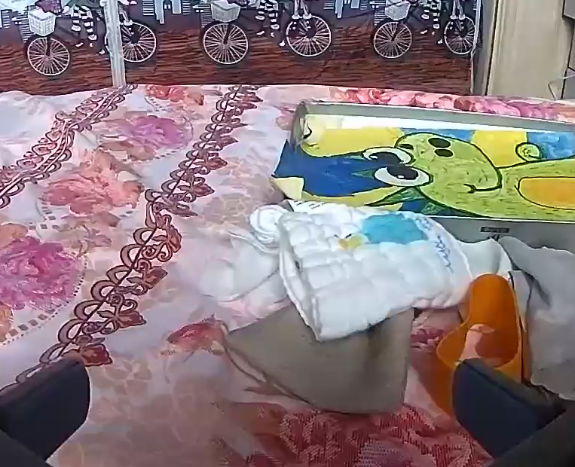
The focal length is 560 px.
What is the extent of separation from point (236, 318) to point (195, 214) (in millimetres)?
140

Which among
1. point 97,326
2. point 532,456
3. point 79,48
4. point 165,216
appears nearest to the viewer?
point 532,456

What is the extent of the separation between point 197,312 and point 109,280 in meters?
0.075

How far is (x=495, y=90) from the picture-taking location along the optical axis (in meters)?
1.322

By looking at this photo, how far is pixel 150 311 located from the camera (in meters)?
0.372

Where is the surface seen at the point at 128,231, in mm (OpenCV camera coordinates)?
(-131, -1, 452)

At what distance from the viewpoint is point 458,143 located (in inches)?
24.85

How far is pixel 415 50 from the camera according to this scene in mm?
1235

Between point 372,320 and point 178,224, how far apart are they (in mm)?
204

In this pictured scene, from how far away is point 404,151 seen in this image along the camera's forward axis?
0.609 m

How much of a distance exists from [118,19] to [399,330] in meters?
0.992

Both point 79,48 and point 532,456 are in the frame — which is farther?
point 79,48

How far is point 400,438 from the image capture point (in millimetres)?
288

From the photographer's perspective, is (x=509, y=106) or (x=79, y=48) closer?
(x=509, y=106)

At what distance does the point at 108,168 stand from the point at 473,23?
3.334 feet

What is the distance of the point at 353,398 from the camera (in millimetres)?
312

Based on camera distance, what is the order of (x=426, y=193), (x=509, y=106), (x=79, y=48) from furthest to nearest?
(x=79, y=48), (x=509, y=106), (x=426, y=193)

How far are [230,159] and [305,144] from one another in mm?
87

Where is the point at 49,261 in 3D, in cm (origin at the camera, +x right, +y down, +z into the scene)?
(-18.4, 2.2, 40.8)

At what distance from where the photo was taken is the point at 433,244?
14.59 inches

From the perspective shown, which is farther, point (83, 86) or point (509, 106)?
point (83, 86)

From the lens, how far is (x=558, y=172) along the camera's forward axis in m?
0.580

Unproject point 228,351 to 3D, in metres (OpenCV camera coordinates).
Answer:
(-0.036, 0.073, 0.343)
